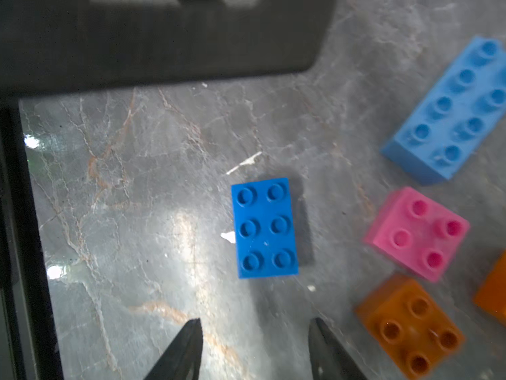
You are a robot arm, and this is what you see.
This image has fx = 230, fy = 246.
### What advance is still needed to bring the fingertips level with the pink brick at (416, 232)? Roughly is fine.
Approx. 0.03 m

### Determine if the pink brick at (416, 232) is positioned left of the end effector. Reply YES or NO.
NO

